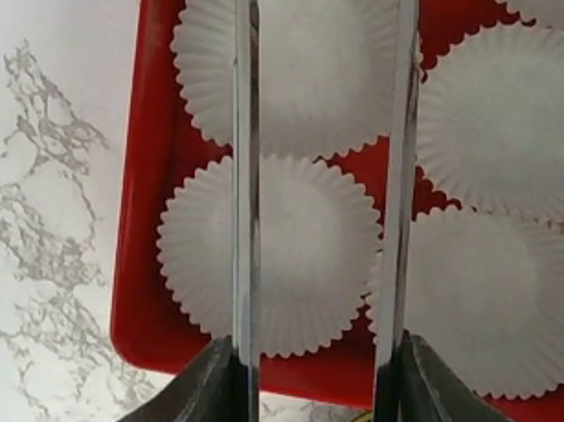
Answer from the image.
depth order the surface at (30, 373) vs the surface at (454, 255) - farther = surface at (30, 373)
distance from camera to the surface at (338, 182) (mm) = 244
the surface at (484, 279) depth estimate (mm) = 249
